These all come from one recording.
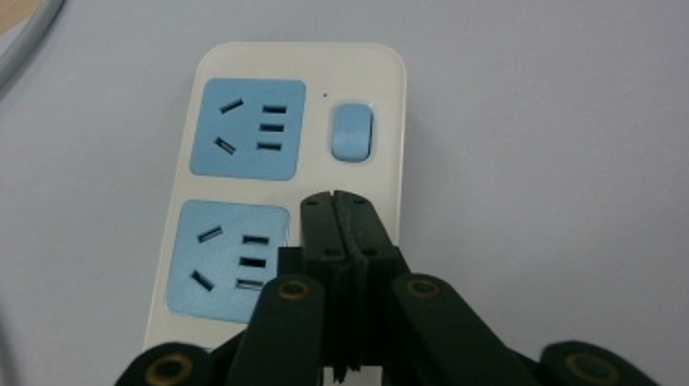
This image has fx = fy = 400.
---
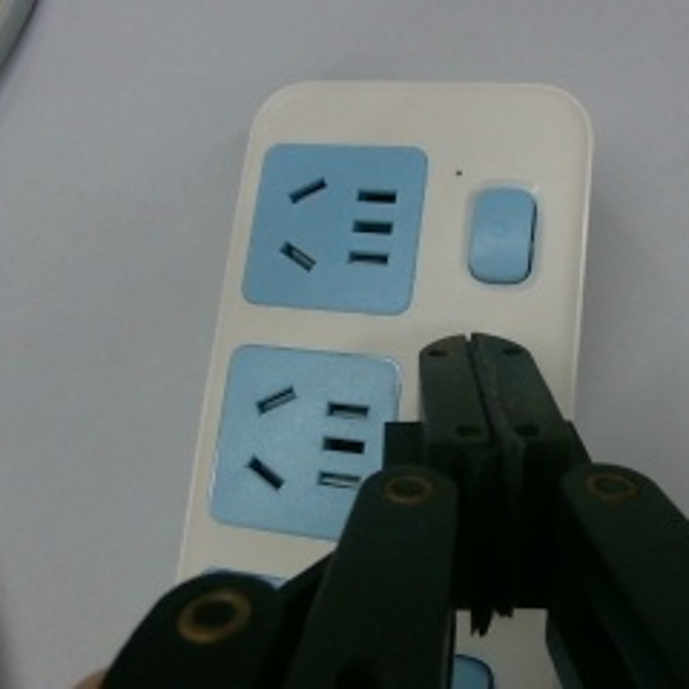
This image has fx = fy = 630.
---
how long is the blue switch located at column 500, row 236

about 18mm

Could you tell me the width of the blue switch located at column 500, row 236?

about 11mm

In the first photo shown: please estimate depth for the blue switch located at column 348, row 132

about 118mm

